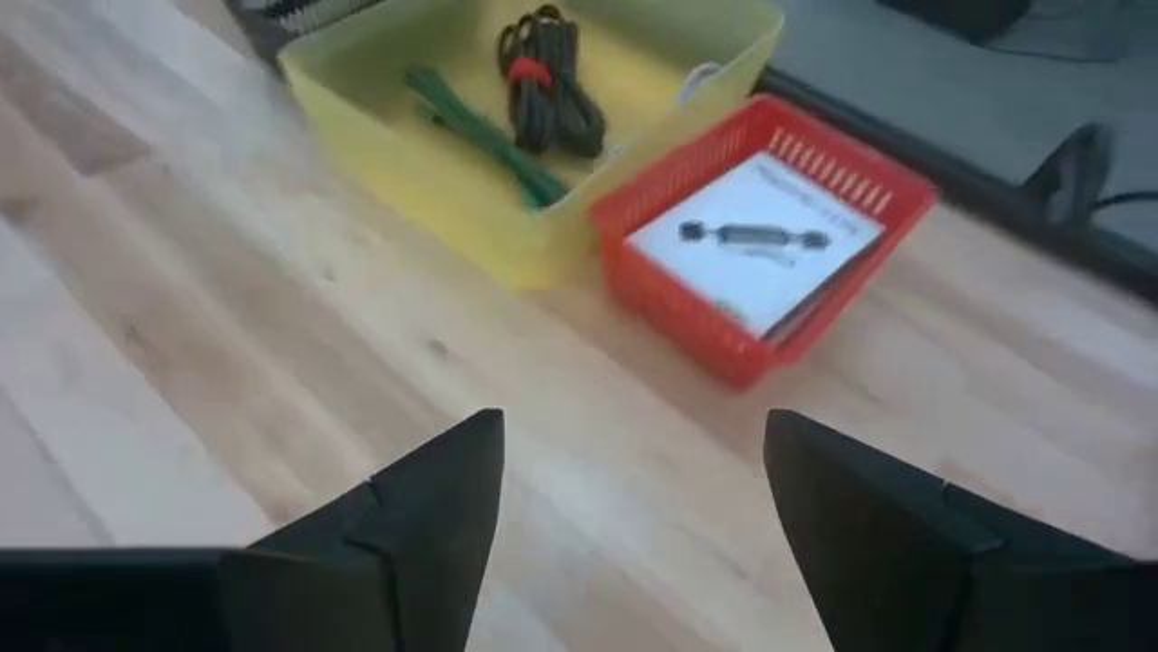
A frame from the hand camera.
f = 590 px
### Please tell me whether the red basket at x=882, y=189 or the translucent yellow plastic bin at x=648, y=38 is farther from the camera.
translucent yellow plastic bin

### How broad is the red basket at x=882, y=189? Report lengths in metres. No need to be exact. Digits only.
0.12

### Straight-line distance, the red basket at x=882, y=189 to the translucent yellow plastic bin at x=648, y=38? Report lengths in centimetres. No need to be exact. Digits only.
22

